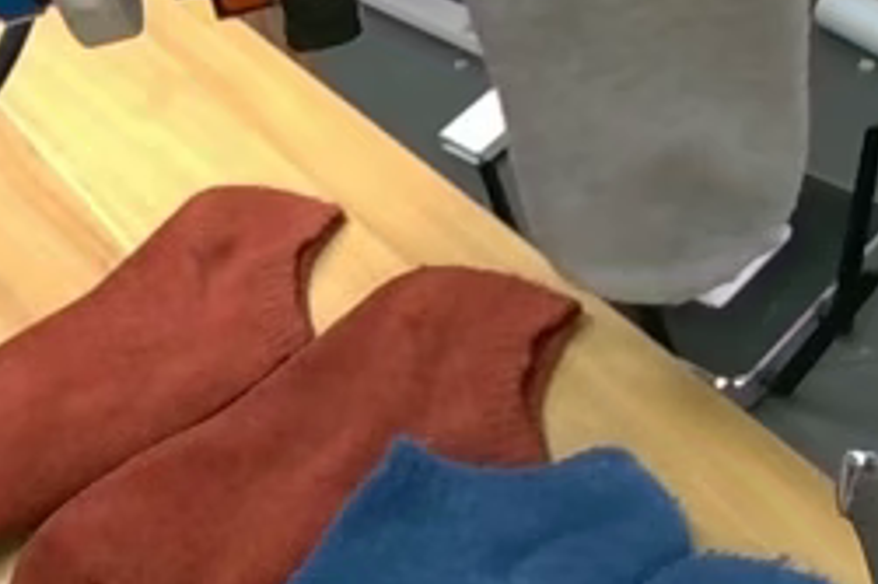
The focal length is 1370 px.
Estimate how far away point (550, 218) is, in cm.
36.9
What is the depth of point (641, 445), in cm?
38.5
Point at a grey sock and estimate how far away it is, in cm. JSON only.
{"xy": [648, 22], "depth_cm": 31.9}
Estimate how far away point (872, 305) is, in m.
1.09
